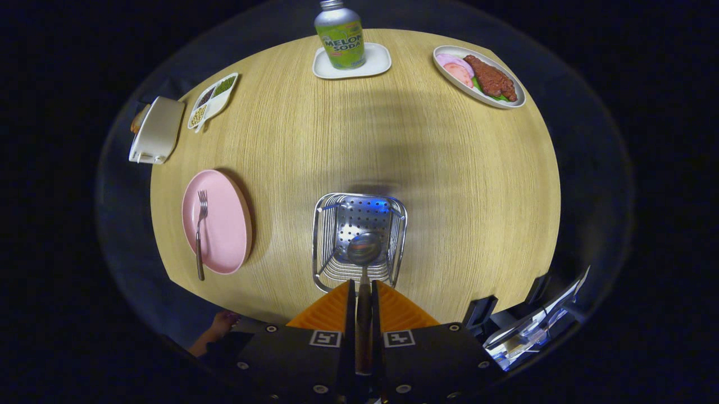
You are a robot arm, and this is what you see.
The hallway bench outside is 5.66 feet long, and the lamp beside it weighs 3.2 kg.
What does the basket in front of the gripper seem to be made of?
Shiny metal

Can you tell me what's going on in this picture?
A gripper holds a utensil over a metal basket on a wood-grain table set with a fork on a plate, a drink container, a divided dish and a plate of food.

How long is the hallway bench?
The hallway bench is 5.66 feet long.

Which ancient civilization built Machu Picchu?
The Inca

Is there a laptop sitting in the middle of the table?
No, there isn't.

What's the camera's distance to the pink plate at column 221, row 224, in centimeters? Return JSON.
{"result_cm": 25.9}

